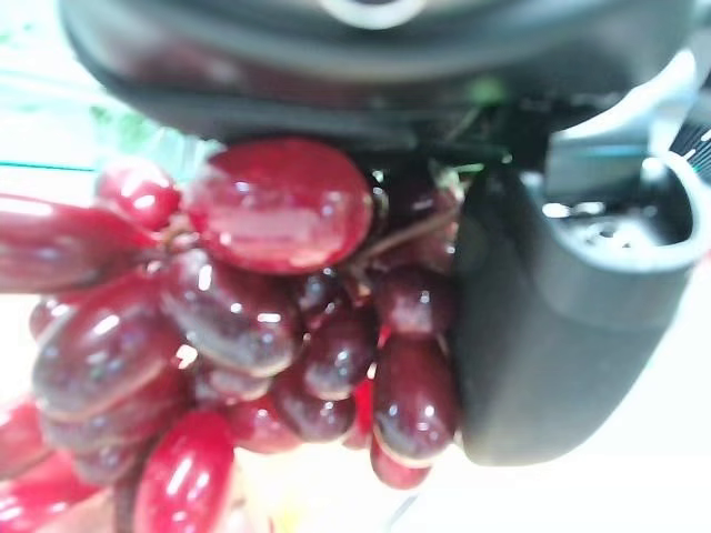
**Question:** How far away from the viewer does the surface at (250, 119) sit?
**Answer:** About 2.1 inches

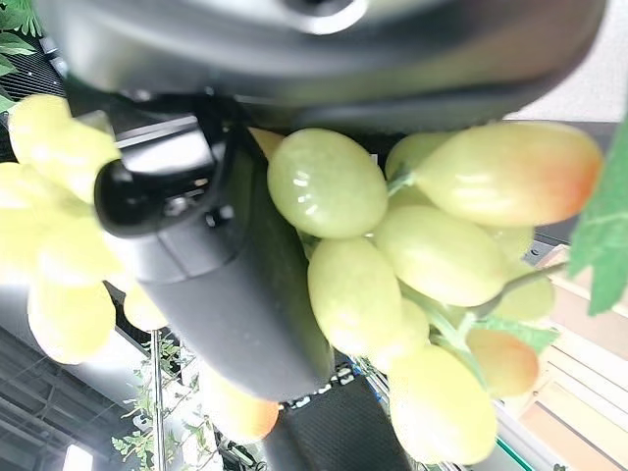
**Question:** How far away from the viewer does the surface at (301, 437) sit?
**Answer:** About 6.1 inches

